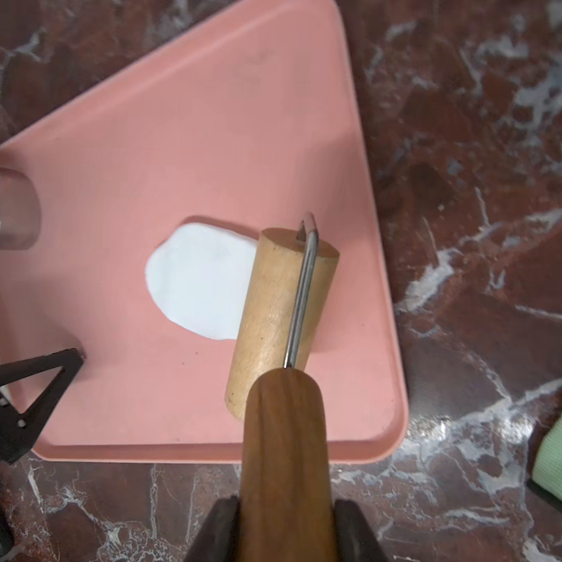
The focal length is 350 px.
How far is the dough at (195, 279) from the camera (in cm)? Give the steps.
Physical size ≈ 7.5 cm
Opposite edges: (185, 328), (208, 225)
Size in pixels = √((208 − 185)² + (328 − 225)²) = 106 px
Distance from the camera = focal length × physical size ÷ size in pixels = 350 × 7.5 ÷ 106 = 24.8 cm
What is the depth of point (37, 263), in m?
0.322
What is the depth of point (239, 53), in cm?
21.9
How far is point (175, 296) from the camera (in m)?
0.266
